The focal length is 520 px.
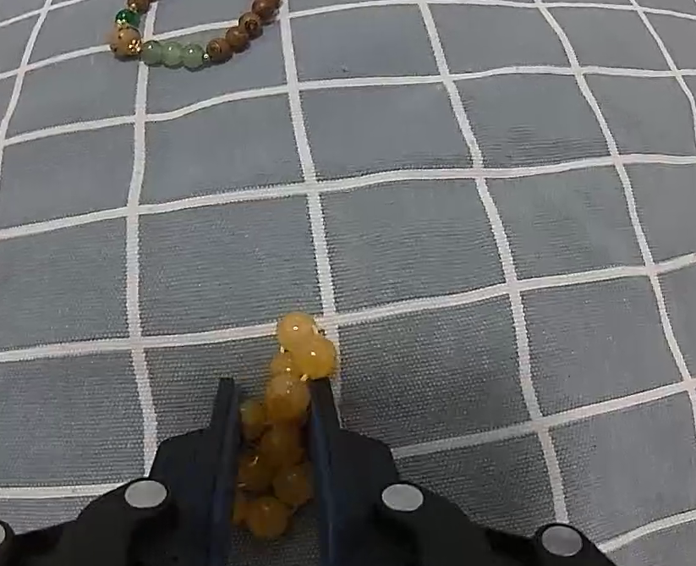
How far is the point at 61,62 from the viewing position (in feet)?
0.505

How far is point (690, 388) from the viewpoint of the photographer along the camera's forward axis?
124 mm

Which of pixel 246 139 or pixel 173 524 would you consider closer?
pixel 173 524

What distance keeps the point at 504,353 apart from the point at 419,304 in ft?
0.083

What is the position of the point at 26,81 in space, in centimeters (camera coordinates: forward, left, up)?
(15.0, 11.3, 7.2)

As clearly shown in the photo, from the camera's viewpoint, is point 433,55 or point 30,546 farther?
point 433,55

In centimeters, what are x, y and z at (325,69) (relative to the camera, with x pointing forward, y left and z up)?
(15.6, 0.6, 6.7)

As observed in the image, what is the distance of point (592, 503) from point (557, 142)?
10.5 cm

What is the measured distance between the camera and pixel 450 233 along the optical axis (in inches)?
5.40

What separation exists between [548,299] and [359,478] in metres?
0.077

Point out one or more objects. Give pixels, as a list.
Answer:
- yellow bead bracelet (287, 420)
- wooden bead bracelet (199, 14)

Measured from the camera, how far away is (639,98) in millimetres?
159

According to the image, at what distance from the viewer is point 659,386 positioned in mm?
124

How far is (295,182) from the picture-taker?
14.0cm

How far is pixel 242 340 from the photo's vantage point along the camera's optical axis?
0.123m

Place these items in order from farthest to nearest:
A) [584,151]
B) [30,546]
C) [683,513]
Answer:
[584,151], [683,513], [30,546]

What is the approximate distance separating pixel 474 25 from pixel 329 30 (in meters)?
0.053

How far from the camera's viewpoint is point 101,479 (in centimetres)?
10.9
